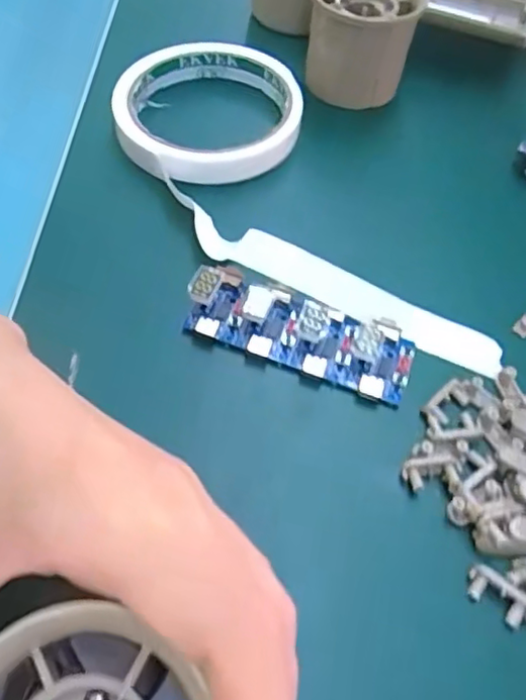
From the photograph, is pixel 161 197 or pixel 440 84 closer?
pixel 161 197

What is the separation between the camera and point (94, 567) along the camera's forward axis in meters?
0.137

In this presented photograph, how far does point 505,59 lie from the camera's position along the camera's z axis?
0.328m

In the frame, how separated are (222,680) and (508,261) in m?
0.281

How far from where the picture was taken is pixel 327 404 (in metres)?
0.240

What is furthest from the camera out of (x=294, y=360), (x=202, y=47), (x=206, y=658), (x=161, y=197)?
(x=202, y=47)

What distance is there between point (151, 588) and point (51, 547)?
2.4cm

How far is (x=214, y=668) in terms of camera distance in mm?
127

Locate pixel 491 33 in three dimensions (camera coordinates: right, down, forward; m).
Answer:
(0.121, -0.168, 0.325)

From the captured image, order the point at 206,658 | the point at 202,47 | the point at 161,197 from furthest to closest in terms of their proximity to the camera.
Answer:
the point at 202,47, the point at 161,197, the point at 206,658

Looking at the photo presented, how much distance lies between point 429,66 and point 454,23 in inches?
1.03

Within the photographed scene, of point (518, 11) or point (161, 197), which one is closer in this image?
point (161, 197)

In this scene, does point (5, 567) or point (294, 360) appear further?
point (294, 360)

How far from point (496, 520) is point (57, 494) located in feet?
0.450

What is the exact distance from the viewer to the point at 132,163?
295 millimetres

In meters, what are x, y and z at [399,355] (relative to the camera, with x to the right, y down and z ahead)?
(0.051, 0.001, 0.242)

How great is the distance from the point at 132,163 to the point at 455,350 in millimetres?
170

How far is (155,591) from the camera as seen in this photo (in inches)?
5.23

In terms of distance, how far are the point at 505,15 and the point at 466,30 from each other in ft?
0.079

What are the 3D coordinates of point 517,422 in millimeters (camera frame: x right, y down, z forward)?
(88, 24, 228)

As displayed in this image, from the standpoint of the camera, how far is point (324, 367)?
9.46 inches

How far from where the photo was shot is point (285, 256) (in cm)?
24.8

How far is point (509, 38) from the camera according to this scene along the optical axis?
32.3cm
